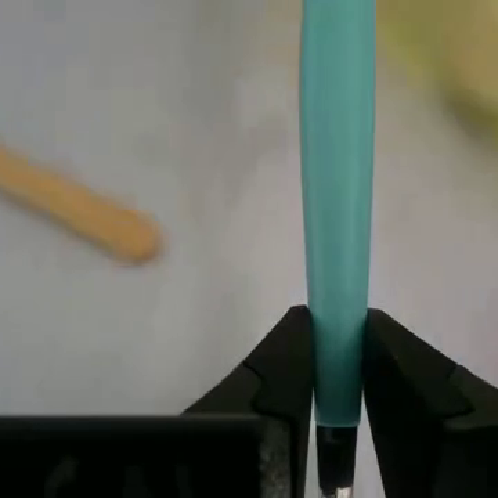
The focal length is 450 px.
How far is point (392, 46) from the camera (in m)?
0.267
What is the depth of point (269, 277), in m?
0.206
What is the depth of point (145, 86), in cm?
22.7
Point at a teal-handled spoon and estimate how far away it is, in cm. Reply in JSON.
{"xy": [338, 180], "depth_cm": 8.5}
